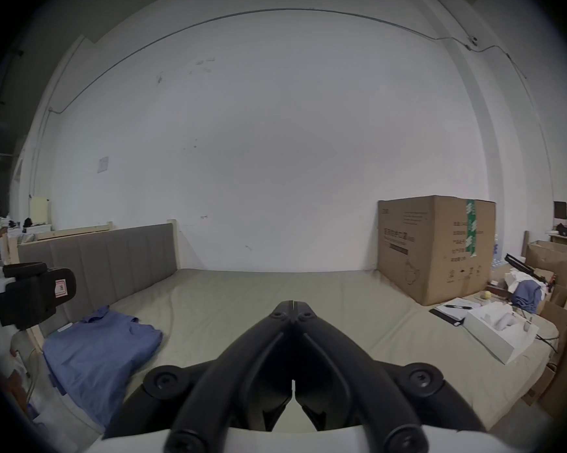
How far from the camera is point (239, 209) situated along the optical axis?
1.264 metres

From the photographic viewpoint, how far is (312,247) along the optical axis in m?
1.251

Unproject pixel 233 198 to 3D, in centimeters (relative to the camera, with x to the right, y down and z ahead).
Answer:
(-35.4, -19.3, 126.1)

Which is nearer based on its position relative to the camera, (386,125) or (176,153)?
(386,125)

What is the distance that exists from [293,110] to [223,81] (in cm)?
68.7

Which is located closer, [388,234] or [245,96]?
[388,234]

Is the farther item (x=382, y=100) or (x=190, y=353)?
(x=382, y=100)

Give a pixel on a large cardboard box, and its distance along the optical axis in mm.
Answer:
(435, 245), 604 mm

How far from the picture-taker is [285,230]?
125.5 centimetres

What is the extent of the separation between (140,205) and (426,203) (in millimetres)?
2000

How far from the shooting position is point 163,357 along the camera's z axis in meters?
0.385

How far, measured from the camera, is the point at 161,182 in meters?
1.284

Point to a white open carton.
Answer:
(500, 335)

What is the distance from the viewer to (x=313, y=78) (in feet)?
3.766

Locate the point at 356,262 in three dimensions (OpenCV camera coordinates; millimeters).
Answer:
(519, 261, 1240)

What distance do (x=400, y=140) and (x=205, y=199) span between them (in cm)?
153.9

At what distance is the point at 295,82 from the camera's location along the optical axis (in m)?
1.161

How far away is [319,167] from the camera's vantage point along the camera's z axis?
1.209 meters

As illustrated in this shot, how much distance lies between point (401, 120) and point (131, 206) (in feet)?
7.942
